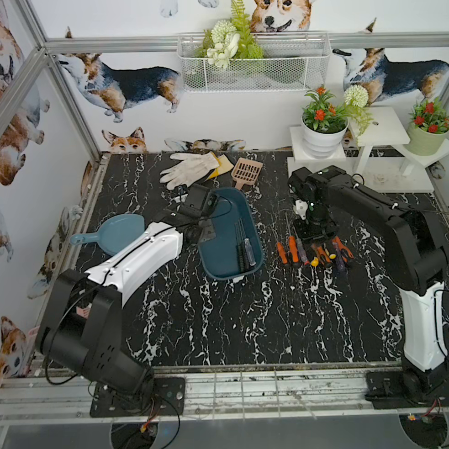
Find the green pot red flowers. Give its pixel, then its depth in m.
(429, 129), 0.939 m
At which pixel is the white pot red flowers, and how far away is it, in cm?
(324, 124), 88.9 cm
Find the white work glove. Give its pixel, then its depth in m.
(193, 165), 1.176 m
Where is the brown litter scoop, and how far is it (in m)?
(248, 172), 1.182 m
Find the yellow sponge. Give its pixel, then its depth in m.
(224, 164), 1.192 m
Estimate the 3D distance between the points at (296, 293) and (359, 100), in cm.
53.9
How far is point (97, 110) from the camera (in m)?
1.12
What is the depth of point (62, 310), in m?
0.45
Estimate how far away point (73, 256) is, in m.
1.00
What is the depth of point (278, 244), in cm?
98.5
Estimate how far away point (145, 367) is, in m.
0.65
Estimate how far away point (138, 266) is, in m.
0.52
